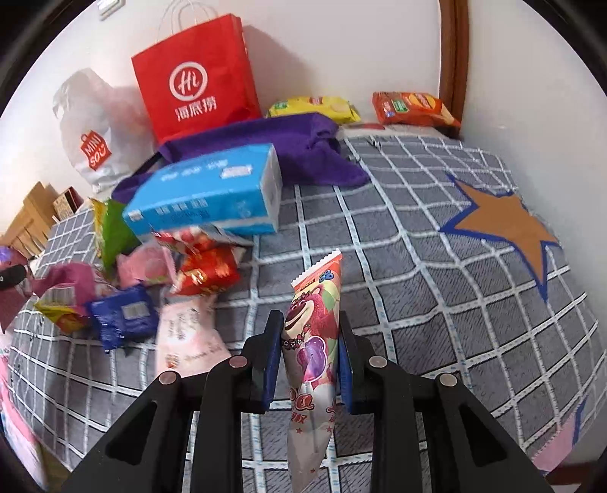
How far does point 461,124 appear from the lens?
0.431m

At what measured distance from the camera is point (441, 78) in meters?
0.386

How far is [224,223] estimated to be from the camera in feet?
0.640

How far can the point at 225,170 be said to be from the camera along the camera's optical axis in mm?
184

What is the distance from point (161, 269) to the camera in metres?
0.182

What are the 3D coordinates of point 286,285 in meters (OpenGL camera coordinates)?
(-0.016, -0.020, -0.172)

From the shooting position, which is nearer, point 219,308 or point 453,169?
point 219,308

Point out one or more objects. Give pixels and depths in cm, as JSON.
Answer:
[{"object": "purple cloth", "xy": [307, 153], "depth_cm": 23.7}, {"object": "red paper bag", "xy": [194, 83], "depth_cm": 31.6}, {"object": "blue tissue box", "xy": [212, 193], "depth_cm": 17.1}]

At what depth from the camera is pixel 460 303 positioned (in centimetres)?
13.6

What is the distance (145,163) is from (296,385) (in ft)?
1.526

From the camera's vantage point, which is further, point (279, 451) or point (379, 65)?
point (379, 65)

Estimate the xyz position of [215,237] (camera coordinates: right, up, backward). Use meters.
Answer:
(-0.069, 0.016, -0.164)

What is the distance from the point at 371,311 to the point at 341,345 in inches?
2.46

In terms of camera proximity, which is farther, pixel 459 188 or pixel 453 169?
pixel 453 169

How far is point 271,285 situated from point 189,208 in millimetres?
97

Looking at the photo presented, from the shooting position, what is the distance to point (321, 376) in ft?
0.274

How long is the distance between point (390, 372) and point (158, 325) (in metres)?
0.164

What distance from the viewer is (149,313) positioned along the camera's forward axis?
0.149 m
